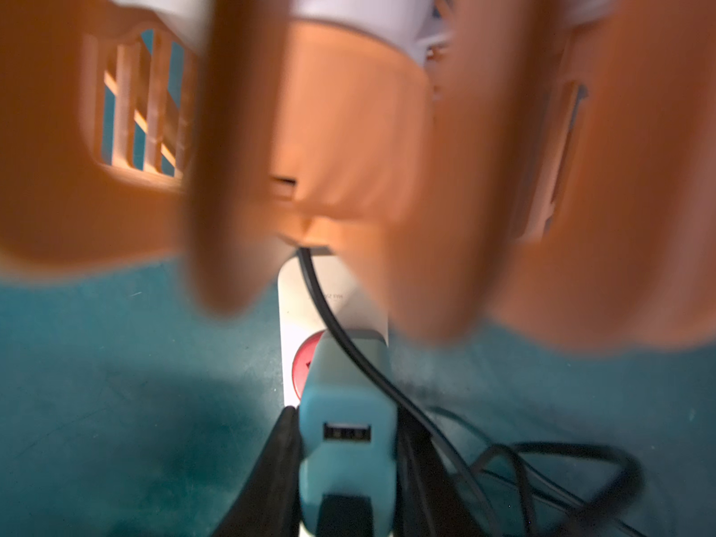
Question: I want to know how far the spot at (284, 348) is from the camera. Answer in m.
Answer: Around 0.13 metres.

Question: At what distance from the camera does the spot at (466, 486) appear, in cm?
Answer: Roughly 15 centimetres.

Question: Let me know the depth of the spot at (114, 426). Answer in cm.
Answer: Maybe 15 centimetres.

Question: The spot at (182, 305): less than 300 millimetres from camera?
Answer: Yes.

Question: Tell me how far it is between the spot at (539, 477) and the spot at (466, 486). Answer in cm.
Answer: Close to 3 centimetres.

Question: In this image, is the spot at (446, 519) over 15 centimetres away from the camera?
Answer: No.

